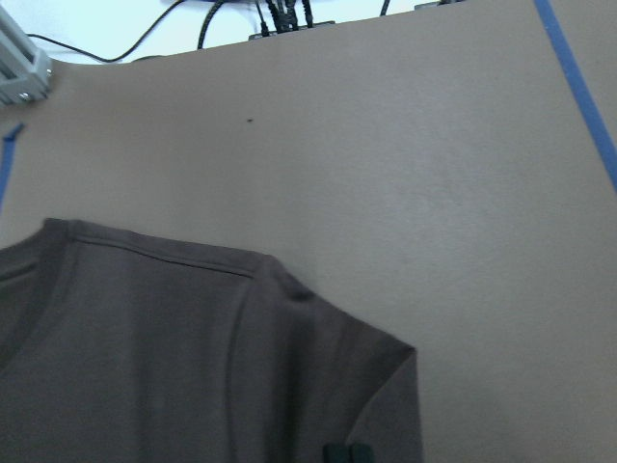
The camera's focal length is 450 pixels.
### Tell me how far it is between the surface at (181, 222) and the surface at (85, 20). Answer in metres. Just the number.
0.420

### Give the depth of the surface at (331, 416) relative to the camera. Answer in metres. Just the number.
0.223

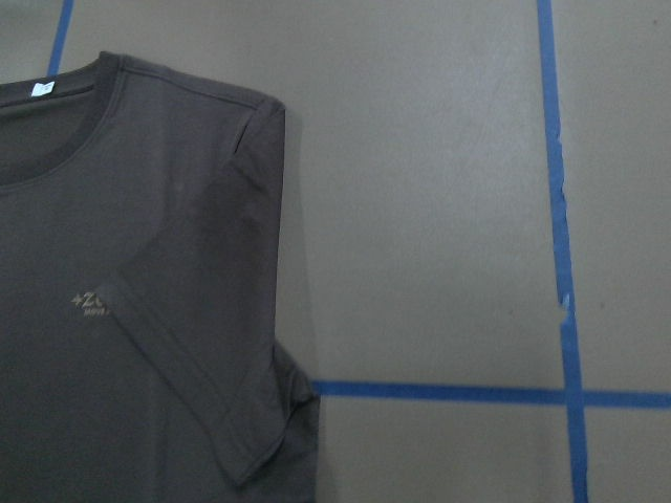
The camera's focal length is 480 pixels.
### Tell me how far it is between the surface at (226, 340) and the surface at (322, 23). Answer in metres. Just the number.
0.258

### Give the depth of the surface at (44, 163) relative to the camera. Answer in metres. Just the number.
0.389

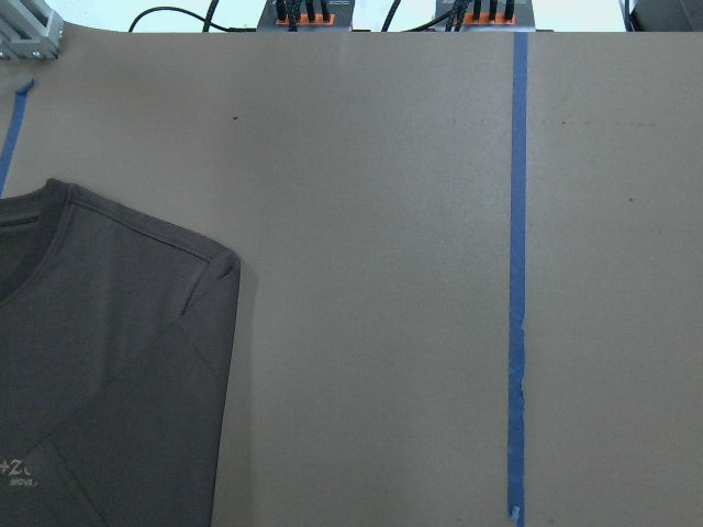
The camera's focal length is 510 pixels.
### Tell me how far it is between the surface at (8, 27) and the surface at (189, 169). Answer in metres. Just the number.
0.179

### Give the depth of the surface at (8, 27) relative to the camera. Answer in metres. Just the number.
0.391

